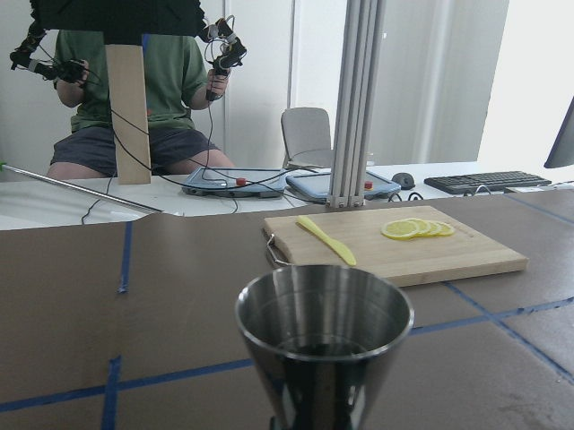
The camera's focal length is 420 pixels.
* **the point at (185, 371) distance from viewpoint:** 37.7 centimetres.
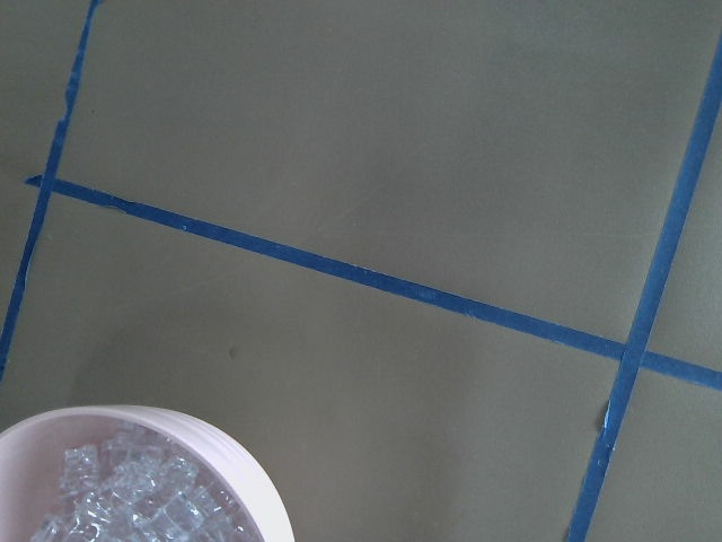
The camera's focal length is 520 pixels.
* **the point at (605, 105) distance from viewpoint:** 30.1 centimetres.
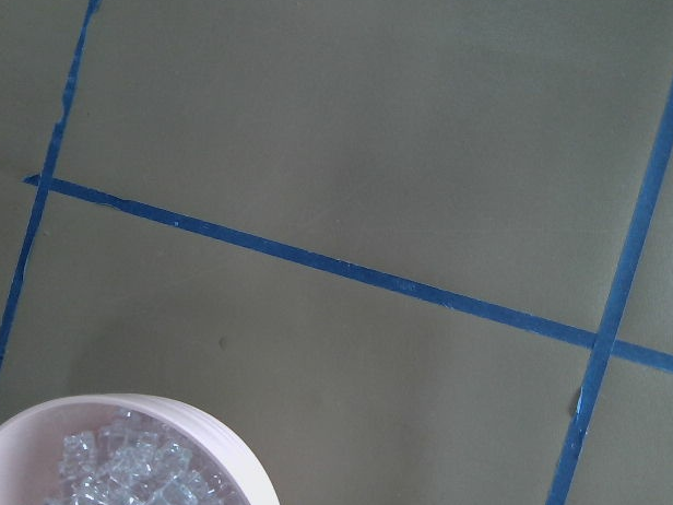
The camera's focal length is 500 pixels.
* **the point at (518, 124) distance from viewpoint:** 31.6 centimetres.
